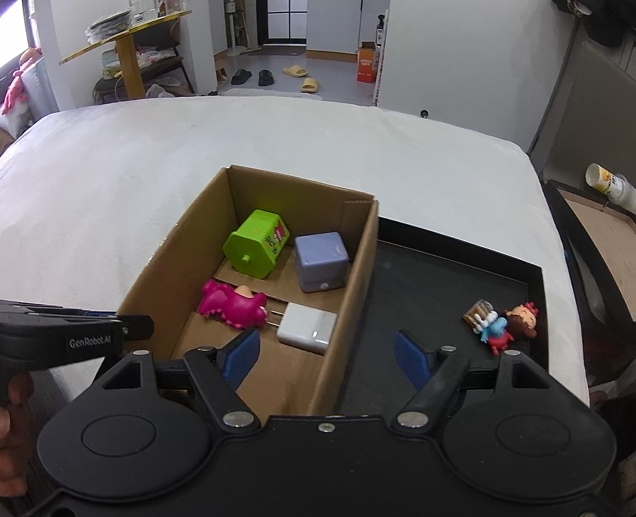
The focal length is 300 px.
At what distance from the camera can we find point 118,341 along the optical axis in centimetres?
14.2

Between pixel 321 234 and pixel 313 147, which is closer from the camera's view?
pixel 321 234

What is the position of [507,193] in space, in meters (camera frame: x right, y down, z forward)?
(0.293, -0.115, 0.410)

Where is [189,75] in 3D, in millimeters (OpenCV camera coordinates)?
(-807, -1100, 1339)

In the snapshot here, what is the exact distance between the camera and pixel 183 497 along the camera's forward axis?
3.3 centimetres

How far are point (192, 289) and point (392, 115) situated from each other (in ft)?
1.670

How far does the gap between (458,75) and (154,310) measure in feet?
4.969

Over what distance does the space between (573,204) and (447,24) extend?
1.064m

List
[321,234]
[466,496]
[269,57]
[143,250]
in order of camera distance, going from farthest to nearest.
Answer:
[269,57], [143,250], [321,234], [466,496]

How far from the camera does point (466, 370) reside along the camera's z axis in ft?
0.262

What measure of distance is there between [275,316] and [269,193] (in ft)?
0.371

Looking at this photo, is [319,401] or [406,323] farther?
[406,323]

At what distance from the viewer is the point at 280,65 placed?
6.433ft

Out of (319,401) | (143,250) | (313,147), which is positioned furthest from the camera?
(313,147)

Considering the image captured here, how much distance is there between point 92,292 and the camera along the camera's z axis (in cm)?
26.8

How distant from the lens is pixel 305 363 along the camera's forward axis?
23.0 centimetres

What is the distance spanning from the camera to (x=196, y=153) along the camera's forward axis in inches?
17.57

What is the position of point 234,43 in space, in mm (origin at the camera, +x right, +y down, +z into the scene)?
(-928, -2208, 2253)

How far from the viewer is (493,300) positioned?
290 mm

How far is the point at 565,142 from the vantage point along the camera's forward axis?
0.478 m

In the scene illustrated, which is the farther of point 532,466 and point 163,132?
point 163,132

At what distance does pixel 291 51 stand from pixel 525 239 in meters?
2.777

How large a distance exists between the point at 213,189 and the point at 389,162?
0.288 m
